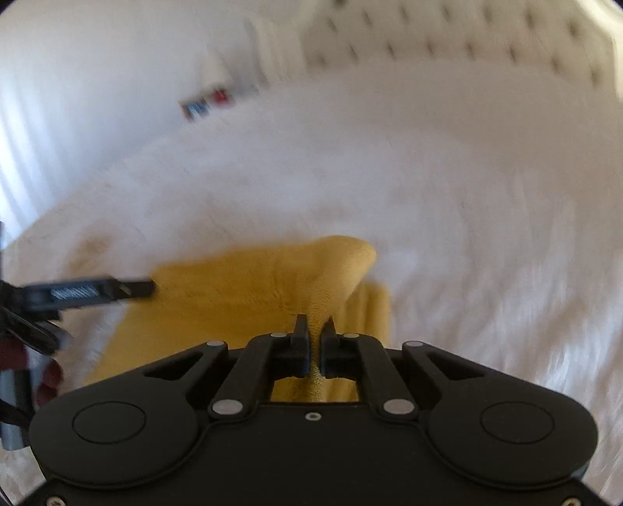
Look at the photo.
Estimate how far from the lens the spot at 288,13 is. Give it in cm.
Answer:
~94.0 centimetres
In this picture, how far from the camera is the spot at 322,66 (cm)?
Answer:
~106.0 centimetres
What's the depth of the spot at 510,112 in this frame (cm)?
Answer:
~42.9 centimetres
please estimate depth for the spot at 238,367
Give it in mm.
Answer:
~75 millimetres
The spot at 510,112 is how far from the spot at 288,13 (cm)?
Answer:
~108.6 centimetres
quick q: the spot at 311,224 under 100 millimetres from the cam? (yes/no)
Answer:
no
